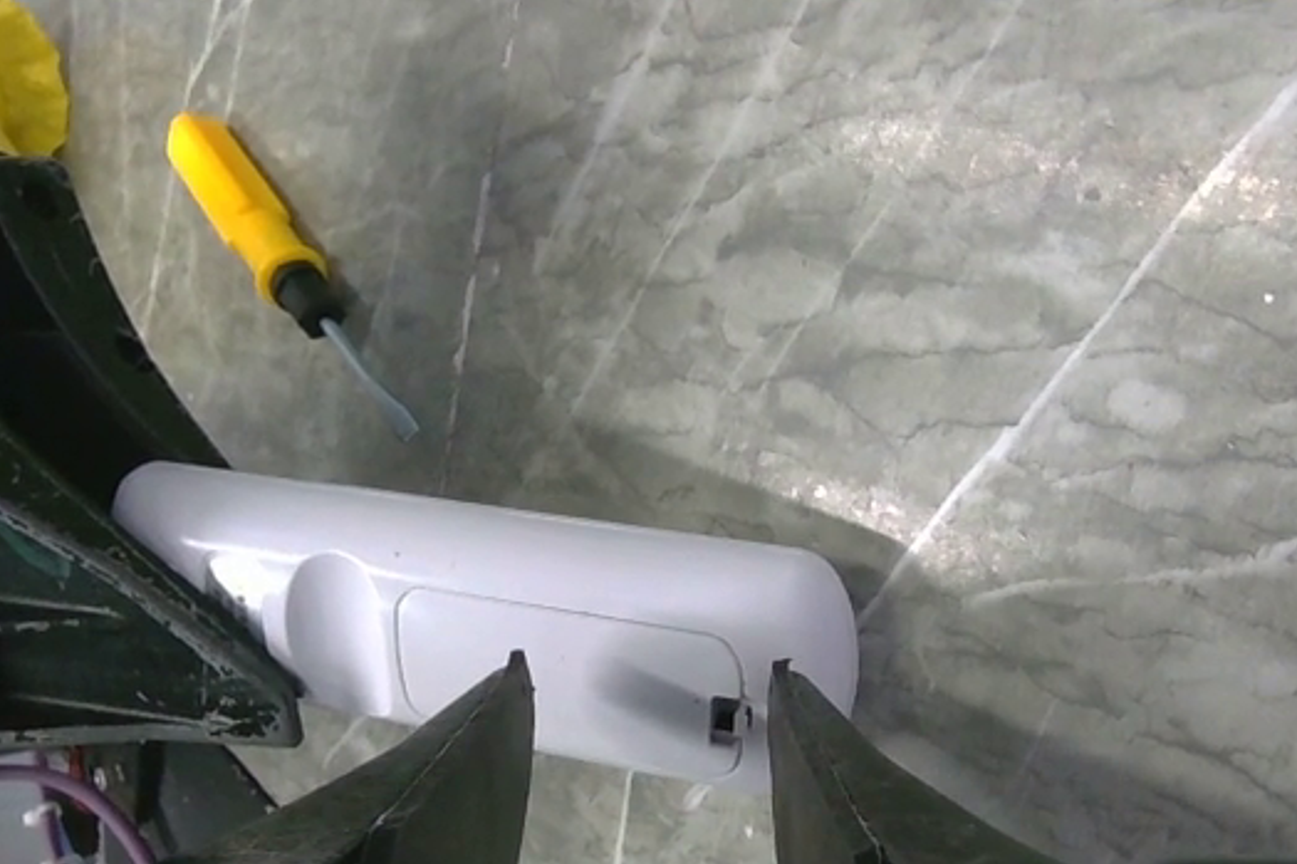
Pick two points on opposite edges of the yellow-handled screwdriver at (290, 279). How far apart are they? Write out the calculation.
Physical size ~ 1.8 cm
Endpoints: (265, 298), (321, 257)
Size in pixels = sqrt((321 - 265)**2 + (298 - 257)**2) = 69 px
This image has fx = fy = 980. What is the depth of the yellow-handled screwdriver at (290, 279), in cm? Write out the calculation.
Distance = focal length * physical size / size in pixels = 980 * 1.8 / 69 = 25.6 cm
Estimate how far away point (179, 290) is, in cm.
33.4
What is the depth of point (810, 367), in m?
0.168
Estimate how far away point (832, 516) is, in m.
0.169
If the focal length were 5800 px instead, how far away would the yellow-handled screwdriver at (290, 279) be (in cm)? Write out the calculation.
Distance = focal length * physical size / size in pixels = 5800 * 1.8 / 69 = 151.3 cm
